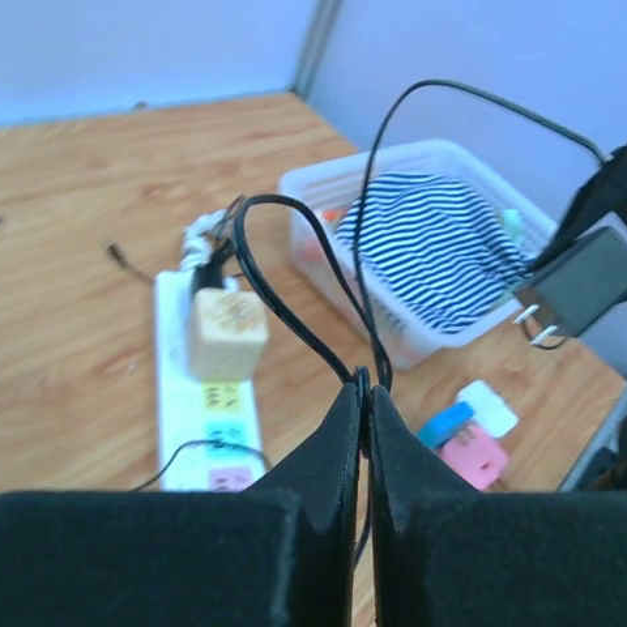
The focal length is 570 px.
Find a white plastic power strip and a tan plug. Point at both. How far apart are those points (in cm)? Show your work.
White plastic power strip: at (205, 408), depth ≈ 46.8 cm
Tan plug: at (229, 332), depth ≈ 45.2 cm
Difference in the image plane ≈ 6.7 cm
Depth difference = 46.8 − 45.2 = 1.6 cm
Straight-line distance = √(difference in the image plane² + depth difference²) = √(6.7² + 1.6²) = 6.9 cm
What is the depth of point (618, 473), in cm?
50.8
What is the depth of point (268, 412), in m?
0.524
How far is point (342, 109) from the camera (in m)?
0.977
